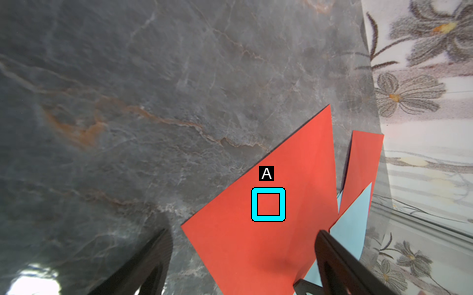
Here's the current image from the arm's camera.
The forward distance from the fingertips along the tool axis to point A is 5.0 cm.
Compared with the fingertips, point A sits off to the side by 2.6 cm to the right.
